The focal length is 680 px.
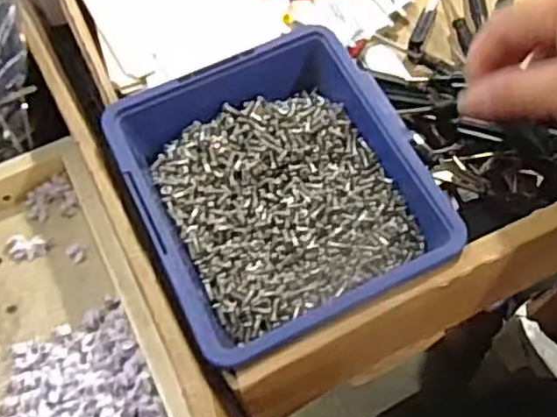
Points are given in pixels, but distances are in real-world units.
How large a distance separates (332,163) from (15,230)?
0.169 m

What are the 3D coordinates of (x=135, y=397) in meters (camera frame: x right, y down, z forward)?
(-0.063, 0.084, 0.308)

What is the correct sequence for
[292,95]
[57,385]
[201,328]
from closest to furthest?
[201,328] → [57,385] → [292,95]

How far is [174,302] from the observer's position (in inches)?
11.23

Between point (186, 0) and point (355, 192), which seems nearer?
point (355, 192)

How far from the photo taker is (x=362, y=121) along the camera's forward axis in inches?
13.02

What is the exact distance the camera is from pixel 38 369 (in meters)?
0.321

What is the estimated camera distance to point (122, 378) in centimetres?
31.1

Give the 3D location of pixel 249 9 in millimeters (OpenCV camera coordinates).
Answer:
(-17, -119, 406)

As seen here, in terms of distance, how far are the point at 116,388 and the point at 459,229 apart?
0.167 meters

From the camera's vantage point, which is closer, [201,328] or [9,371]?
[201,328]

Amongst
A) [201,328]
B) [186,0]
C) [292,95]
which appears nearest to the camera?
[201,328]

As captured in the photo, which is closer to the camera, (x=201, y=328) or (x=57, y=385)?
(x=201, y=328)

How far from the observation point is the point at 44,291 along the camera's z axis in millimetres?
347

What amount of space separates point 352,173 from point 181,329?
0.362ft

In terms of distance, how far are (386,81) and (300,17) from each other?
6.9cm

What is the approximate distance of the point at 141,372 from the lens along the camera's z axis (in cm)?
31.2

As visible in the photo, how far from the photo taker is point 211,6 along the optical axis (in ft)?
1.354

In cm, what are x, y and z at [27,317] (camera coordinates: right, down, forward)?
(-12.1, 5.3, 34.1)

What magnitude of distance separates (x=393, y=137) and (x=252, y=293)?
0.096 metres

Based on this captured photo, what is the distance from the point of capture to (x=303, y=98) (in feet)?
1.148

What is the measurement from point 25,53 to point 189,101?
0.095m

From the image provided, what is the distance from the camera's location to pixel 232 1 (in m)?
0.413
